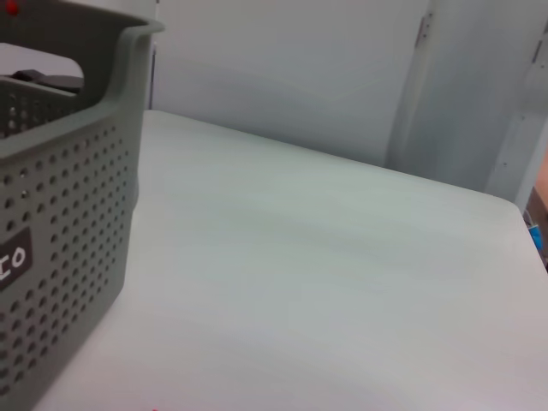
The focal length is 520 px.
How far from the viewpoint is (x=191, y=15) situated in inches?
32.74

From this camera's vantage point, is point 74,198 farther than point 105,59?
No

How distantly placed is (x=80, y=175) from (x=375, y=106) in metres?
0.629

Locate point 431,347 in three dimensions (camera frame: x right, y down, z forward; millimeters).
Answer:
(124, 105, 400)

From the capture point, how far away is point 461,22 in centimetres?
79.9

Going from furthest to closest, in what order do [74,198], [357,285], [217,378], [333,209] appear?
[333,209] → [357,285] → [217,378] → [74,198]

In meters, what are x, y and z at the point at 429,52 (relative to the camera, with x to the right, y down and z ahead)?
(0.240, -0.233, 0.785)

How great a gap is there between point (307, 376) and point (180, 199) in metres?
0.284

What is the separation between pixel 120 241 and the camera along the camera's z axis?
35.1 cm

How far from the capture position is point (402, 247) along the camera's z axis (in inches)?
21.93

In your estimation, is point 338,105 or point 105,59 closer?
point 105,59

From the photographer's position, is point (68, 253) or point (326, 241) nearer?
point (68, 253)

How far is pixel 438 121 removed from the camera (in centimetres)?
86.5

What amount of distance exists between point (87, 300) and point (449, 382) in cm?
24.8

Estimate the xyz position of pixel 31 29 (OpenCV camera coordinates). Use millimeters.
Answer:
(-166, -126, 370)

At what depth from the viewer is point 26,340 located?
25.4cm

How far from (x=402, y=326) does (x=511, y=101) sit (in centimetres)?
72.5

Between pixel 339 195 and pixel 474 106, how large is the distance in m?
0.396

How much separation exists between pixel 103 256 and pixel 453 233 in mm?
433

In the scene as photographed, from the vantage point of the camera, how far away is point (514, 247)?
23.77 inches

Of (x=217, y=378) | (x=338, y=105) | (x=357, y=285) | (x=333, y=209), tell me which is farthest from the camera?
(x=338, y=105)

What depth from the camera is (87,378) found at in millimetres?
309

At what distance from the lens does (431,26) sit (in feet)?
2.514
